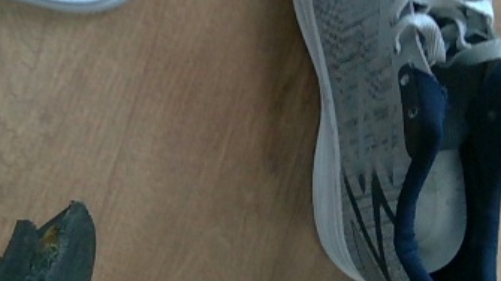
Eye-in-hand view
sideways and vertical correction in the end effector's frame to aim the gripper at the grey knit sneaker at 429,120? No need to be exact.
Move the gripper 5 cm to the right and 5 cm down.
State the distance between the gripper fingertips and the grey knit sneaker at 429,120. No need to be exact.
It's 14 cm.
